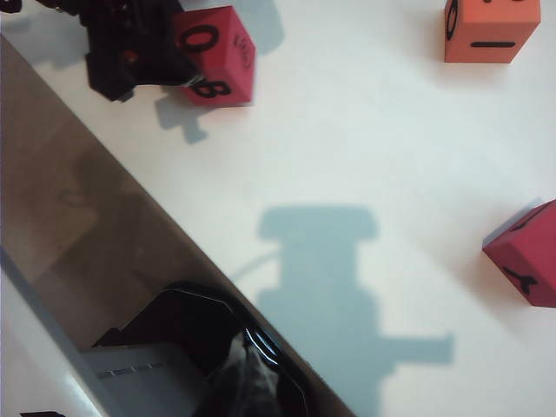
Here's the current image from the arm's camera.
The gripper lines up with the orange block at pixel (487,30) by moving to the right.
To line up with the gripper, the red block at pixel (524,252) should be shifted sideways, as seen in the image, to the left.
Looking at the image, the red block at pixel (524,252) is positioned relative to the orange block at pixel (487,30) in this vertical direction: down.
